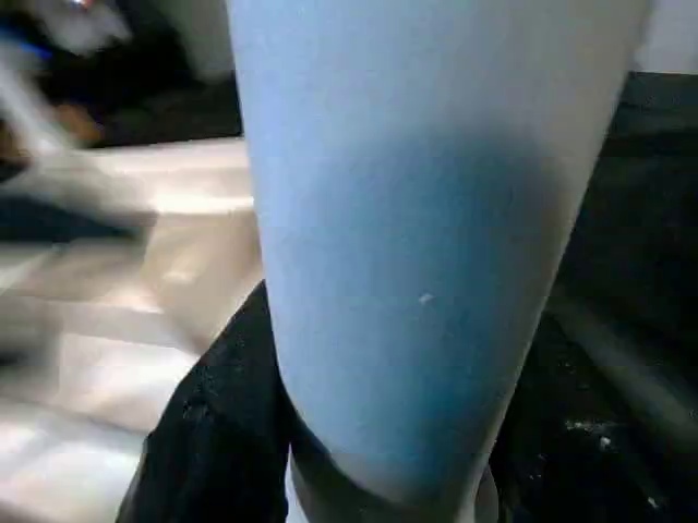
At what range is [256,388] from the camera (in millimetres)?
69

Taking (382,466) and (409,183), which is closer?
(409,183)

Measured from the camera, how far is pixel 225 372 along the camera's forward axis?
7.0cm

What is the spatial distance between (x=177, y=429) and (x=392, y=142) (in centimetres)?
5.0

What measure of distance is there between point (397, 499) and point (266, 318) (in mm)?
39

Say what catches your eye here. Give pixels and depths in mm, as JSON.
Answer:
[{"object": "tube", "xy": [425, 240], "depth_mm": 48}]

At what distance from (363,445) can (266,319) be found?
3.0cm

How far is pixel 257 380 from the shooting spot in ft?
0.23

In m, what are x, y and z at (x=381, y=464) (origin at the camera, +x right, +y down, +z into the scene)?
(0.005, 0.032, 0.067)

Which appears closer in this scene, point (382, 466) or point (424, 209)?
point (424, 209)

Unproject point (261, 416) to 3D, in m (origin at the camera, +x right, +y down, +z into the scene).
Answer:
(-0.014, 0.023, 0.065)

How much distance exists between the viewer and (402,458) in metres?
0.07

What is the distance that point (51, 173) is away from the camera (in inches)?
18.52

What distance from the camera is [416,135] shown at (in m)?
0.04

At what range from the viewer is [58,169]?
473mm

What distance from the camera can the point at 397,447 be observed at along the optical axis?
2.55 inches
